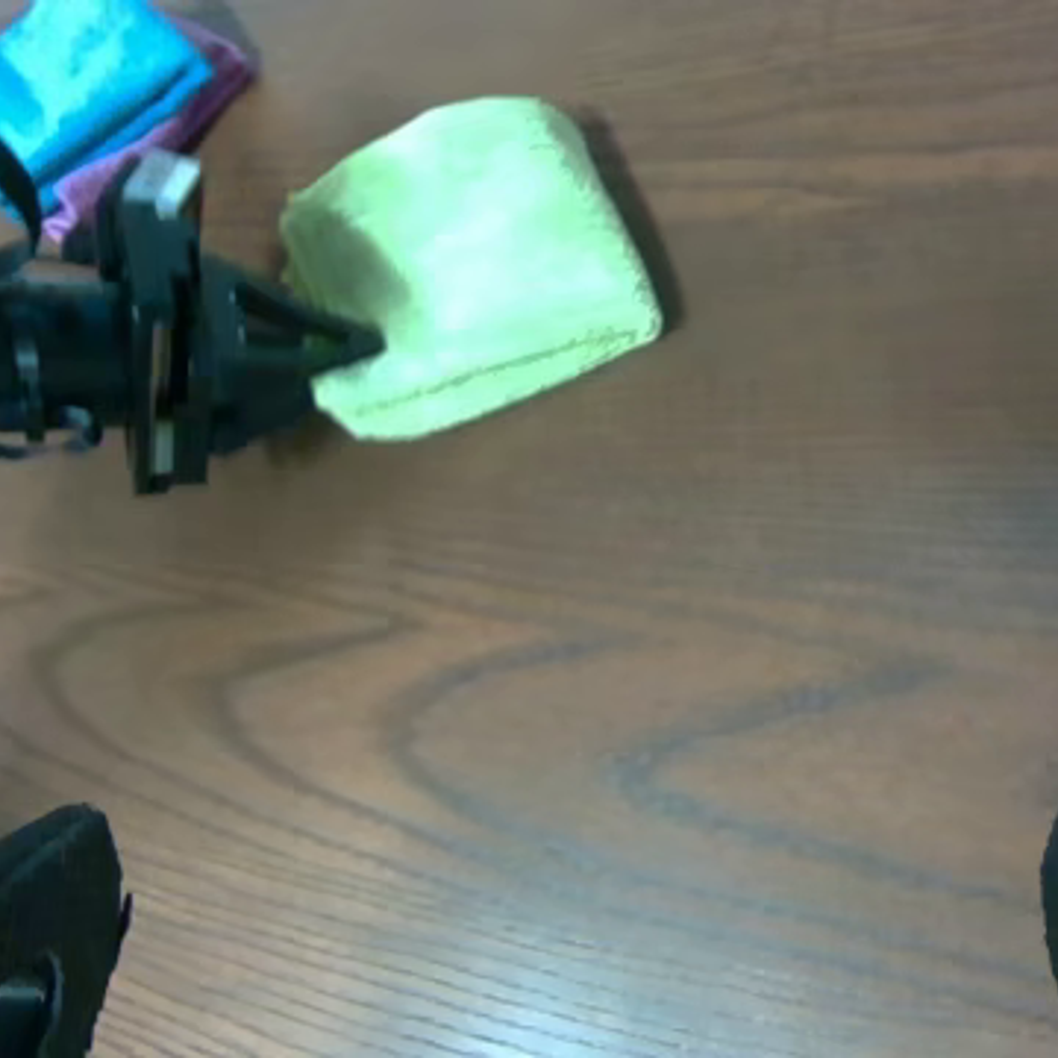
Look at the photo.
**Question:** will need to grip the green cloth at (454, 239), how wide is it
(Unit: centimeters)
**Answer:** 12cm

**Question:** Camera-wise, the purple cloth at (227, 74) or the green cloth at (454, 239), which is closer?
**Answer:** the green cloth

